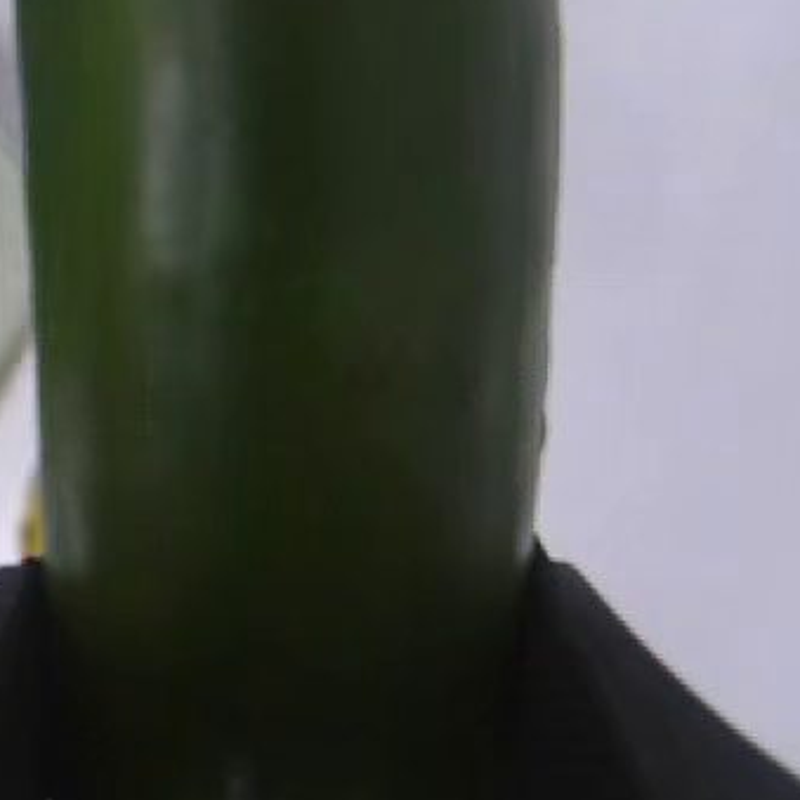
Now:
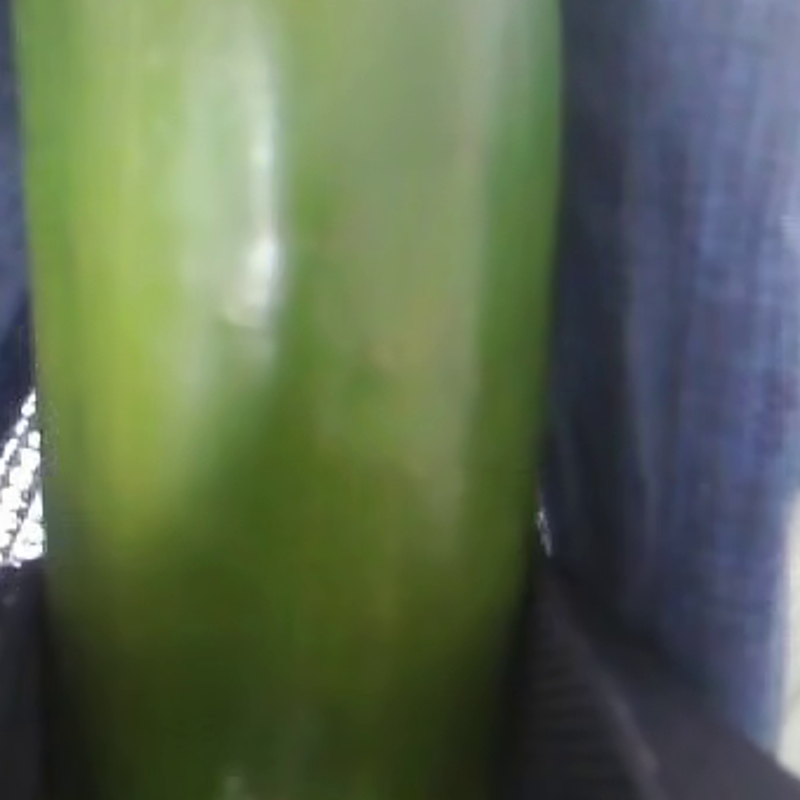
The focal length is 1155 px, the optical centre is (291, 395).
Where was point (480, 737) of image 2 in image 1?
on the gripper
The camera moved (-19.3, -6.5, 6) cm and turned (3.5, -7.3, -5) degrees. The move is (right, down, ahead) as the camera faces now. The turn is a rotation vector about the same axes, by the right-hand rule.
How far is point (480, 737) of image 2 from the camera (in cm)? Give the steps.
In image 1: it moves with the camera, so can't triangulate
Depth: about 10.4 cm
